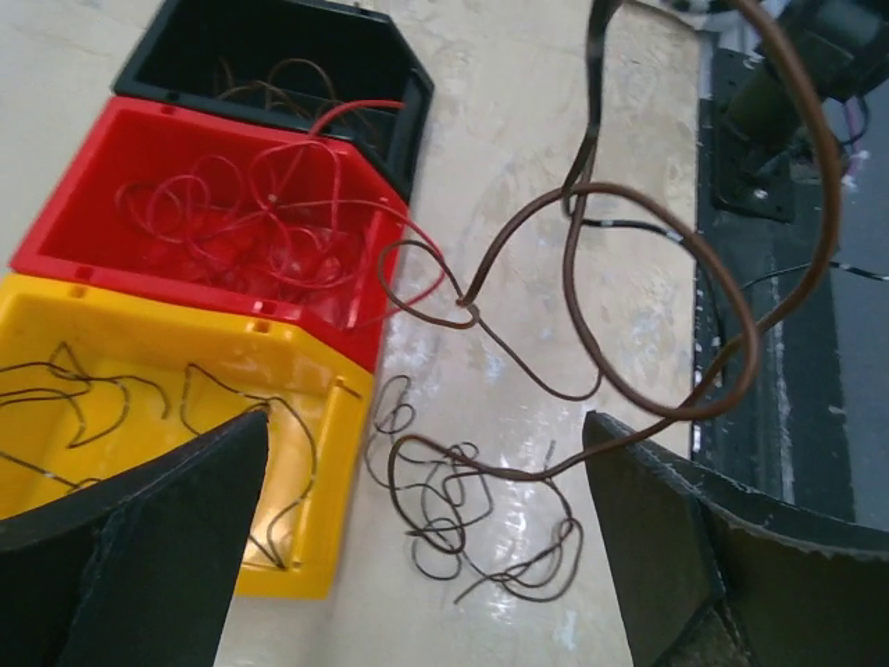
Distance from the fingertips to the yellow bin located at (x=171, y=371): 0.232 meters.
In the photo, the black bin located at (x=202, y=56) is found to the left of the gripper.
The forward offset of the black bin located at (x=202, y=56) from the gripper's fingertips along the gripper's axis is 0.323 meters.
